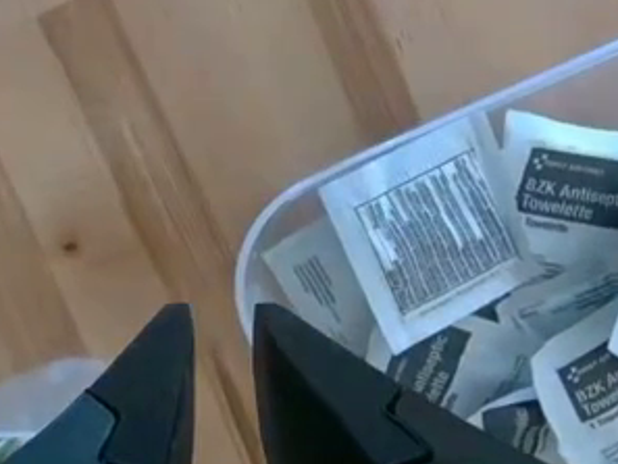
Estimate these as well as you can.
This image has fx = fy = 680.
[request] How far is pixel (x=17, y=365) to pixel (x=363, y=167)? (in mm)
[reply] About 132 mm.
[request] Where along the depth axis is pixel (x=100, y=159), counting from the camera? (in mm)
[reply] About 216 mm.
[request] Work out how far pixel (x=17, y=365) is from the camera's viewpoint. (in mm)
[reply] About 220 mm.
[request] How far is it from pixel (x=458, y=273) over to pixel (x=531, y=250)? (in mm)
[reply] About 26 mm.
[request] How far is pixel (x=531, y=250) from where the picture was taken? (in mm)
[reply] About 221 mm.
